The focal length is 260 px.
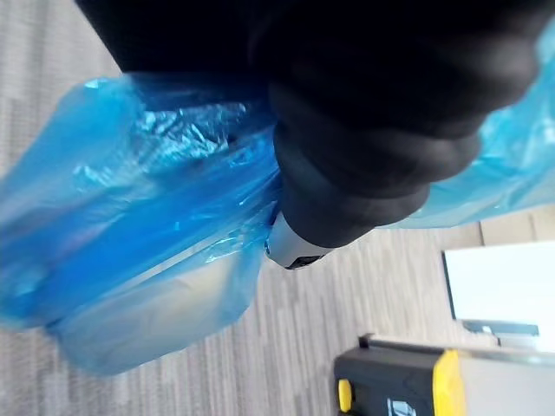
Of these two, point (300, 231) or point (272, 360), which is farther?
point (272, 360)

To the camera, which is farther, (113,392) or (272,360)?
(272,360)

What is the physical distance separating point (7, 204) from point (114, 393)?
588 mm

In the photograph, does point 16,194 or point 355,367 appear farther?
point 355,367

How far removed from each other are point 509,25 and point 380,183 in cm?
3.6

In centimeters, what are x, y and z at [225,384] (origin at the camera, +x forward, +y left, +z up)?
(73.6, 16.3, -47.4)

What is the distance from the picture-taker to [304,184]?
8.1 centimetres

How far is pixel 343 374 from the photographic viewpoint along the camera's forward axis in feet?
3.665

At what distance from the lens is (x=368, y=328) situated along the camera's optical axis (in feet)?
4.324

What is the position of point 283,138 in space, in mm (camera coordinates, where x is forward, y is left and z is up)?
(81, 0, 24)

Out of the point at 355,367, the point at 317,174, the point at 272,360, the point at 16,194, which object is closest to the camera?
the point at 317,174

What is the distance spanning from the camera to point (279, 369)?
0.869 m

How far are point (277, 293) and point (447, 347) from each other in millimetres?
894

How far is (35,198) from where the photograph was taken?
0.464ft

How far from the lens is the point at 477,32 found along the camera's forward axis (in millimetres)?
44

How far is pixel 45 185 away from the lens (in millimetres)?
139

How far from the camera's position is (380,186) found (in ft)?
0.223

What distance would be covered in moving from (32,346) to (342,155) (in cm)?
65.2

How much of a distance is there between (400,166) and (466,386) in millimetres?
1491

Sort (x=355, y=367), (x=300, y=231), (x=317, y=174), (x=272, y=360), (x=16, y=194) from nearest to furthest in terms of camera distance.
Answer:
(x=317, y=174) → (x=300, y=231) → (x=16, y=194) → (x=272, y=360) → (x=355, y=367)

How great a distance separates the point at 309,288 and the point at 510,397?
905 mm

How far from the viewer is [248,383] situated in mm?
787

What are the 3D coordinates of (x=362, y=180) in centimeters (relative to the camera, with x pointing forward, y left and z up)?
(6.7, -2.0, 0.9)
